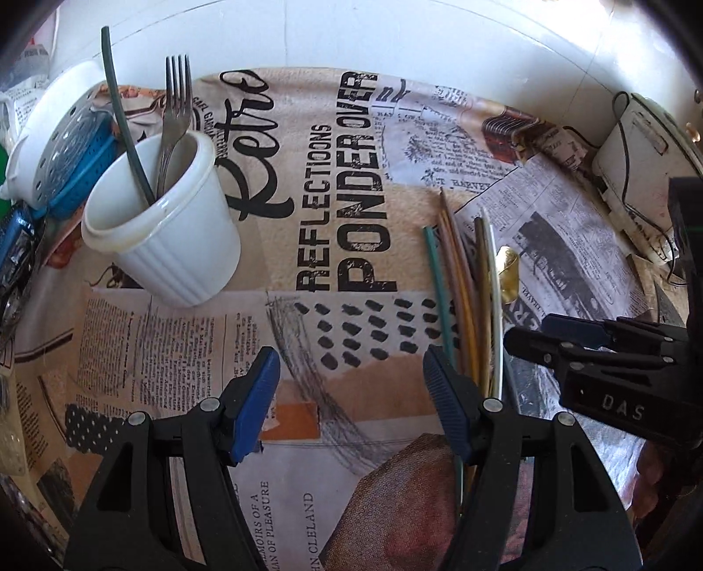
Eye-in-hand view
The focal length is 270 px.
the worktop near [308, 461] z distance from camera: 0.133 m
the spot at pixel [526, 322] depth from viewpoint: 0.184 m
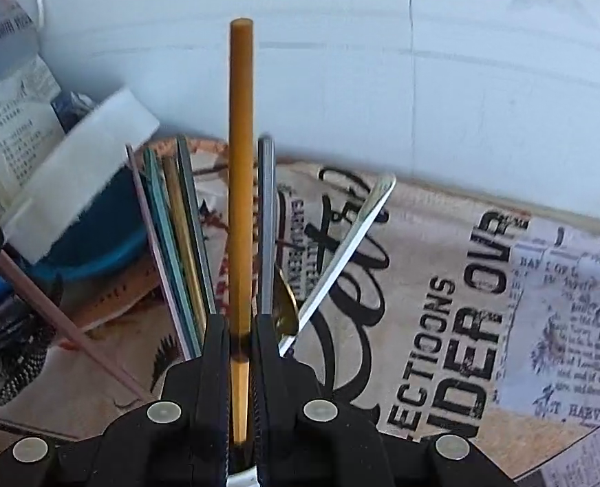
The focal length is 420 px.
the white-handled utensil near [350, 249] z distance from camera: 0.191 m
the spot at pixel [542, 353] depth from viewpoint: 0.300 m
